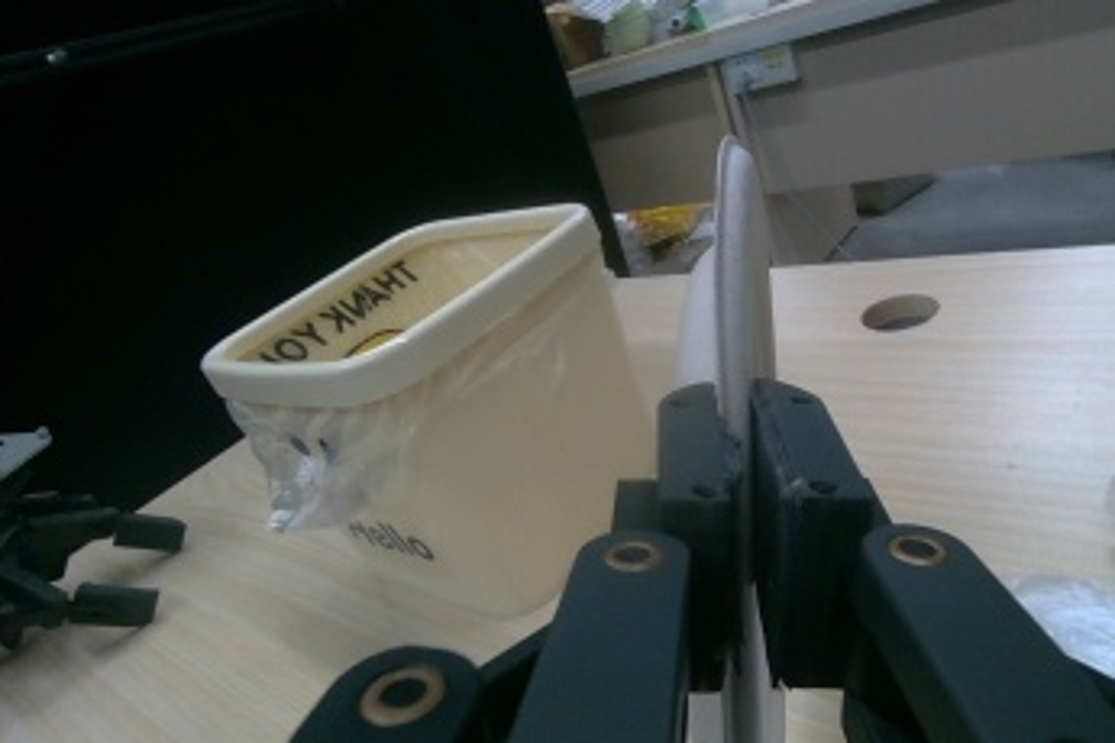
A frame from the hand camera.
**Question:** To pick up the bin, how wide is it across?
**Answer:** 0.182 m

